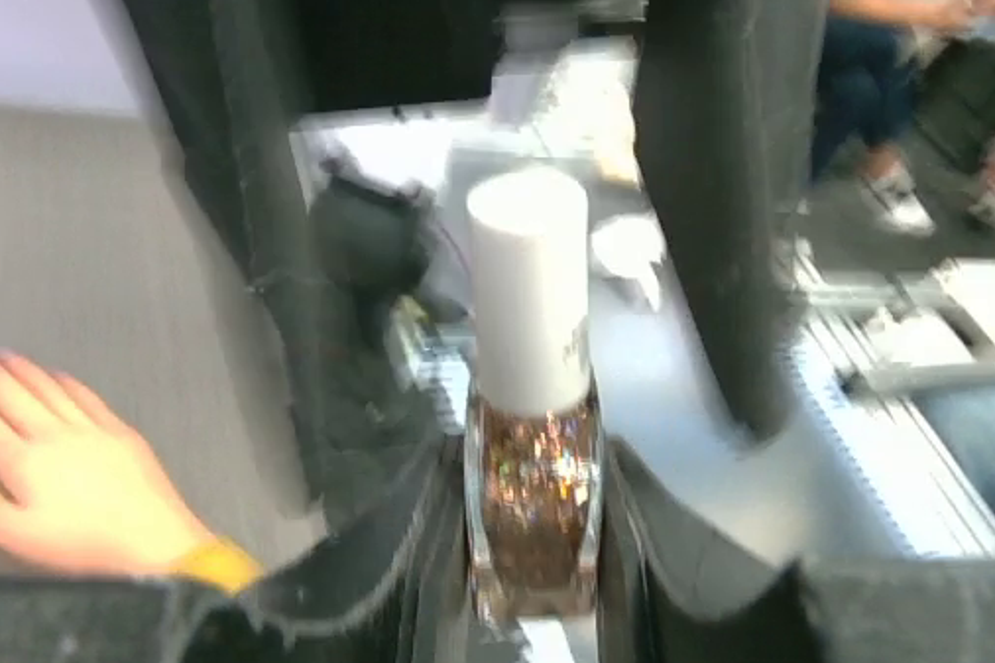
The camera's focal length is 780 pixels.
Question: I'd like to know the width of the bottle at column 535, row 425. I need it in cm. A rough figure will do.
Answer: 2 centimetres

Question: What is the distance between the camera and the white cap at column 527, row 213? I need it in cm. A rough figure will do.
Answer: 9 centimetres

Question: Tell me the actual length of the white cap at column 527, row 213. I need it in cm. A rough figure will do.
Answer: 3 centimetres

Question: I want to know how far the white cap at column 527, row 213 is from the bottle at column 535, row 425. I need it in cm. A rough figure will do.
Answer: 3 centimetres

